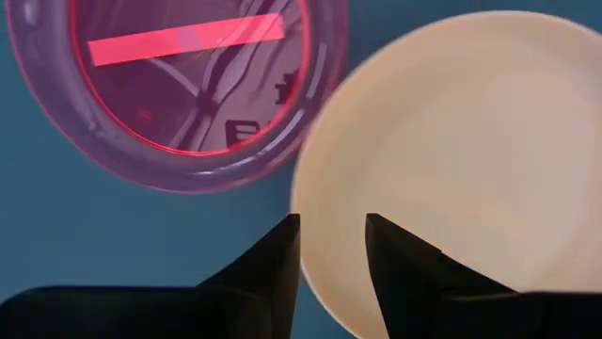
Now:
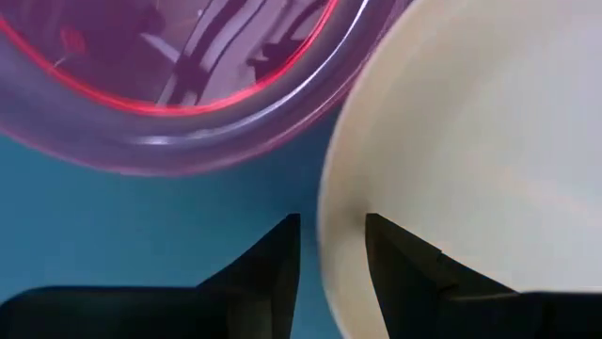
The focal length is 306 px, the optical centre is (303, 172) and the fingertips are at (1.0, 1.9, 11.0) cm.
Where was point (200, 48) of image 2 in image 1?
[212, 85]
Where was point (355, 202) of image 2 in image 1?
[315, 207]
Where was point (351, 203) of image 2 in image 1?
[312, 208]
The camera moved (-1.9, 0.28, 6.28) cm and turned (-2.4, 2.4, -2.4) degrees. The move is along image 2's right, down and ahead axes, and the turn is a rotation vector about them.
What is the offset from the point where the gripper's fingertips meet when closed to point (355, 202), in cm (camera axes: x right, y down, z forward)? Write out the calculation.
Same point in image 1: (315, 207)
Lens distortion: small
Without the rotation = (315, 207) rotated by (2.4, -2.4, 2.4) degrees = (301, 194)
Disparity in x = 301 − 355 = -54 px
Pixels from centre = 301 − 303 = -2 px
Depth = (focal length × move right − pixels from centre × move ahead) / disparity = (306 × (-1.9) − (-2) × 6.28) / (-54) = (-581.4 − (-12.56)) / (-54) = -568.84 / (-54) = 10.5 cm
Right of the camera = (x − centre x) × depth / focal length = (355 − 303) × 10.5 / 306 = 1.8 cm
Down from the camera = (y − centre y) × depth / focal length = (202 − 172) × 10.5 / 306 = 1.0 cm
Offset = (right, down, depth) − fingertips = (1.8, 1.0, 10.5) − (1.0, 1.9, 11.0) = (0.8, -0.9, -0.5) cm
Between the fingers? yes
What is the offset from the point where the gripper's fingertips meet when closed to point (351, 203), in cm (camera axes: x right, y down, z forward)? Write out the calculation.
Same point in image 1: (312, 208)
Lens distortion: small
Without the rotation = (312, 208) rotated by (2.4, -2.4, 2.4) degrees = (298, 195)
Disparity in x = 298 − 351 = -53 px
Pixels from centre = 298 − 303 = -5 px
Depth = (focal length × move right − pixels from centre × move ahead) / disparity = (306 × (-1.9) − (-5) × 6.28) / (-53) = (-581.4 − (-31.4)) / (-53) = -550 / (-53) = 10.4 cm
Right of the camera = (x − centre x) × depth / focal length = (351 − 303) × 10.4 / 306 = 1.6 cm
Down from the camera = (y − centre y) × depth / focal length = (203 − 172) × 10.4 / 306 = 1.1 cm
Offset = (right, down, depth) − fingertips = (1.6, 1.1, 10.4) − (1.0, 1.9, 11.0) = (0.6, -0.8, -0.6) cm
Between the fingers? yes
